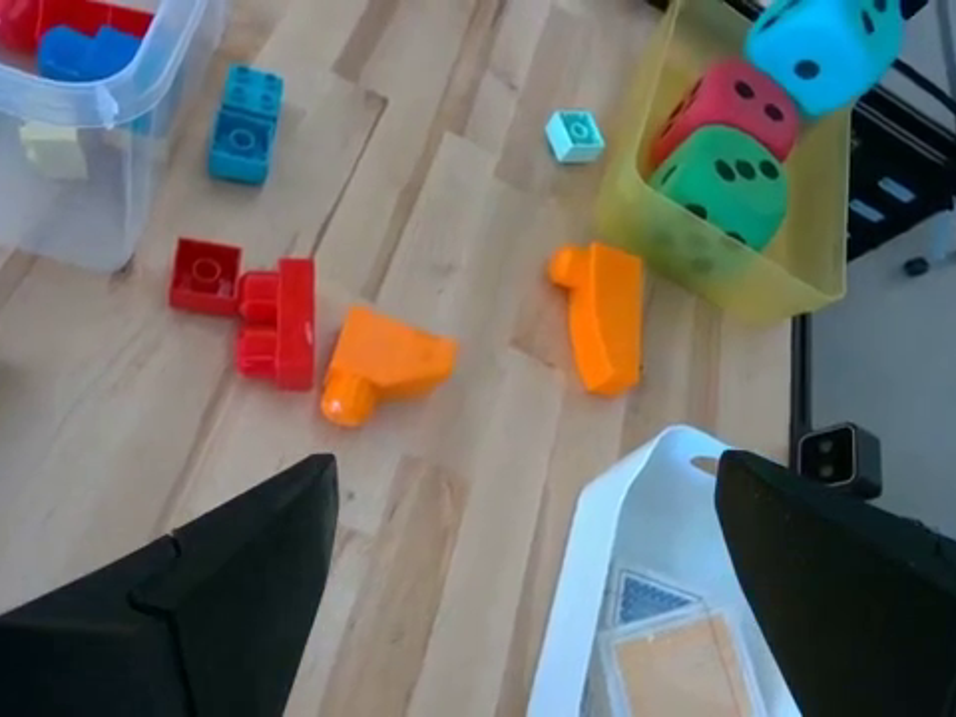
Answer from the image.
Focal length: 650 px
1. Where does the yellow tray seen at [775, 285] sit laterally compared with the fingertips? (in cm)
right by 19.5 cm
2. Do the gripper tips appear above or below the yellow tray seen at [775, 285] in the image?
below
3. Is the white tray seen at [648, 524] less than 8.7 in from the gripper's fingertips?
no
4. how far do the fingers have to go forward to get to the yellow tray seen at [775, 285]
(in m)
0.336 m
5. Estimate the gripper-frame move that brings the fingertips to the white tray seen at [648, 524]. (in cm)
right by 9.3 cm, down by 16.5 cm and forward by 23.2 cm
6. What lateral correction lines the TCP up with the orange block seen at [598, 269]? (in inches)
right by 2.8 in
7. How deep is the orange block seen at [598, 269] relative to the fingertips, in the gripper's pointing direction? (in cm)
32.1 cm
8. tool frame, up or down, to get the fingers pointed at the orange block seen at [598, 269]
down
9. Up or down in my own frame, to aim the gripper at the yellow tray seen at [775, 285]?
down
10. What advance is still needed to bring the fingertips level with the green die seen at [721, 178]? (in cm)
34.8 cm
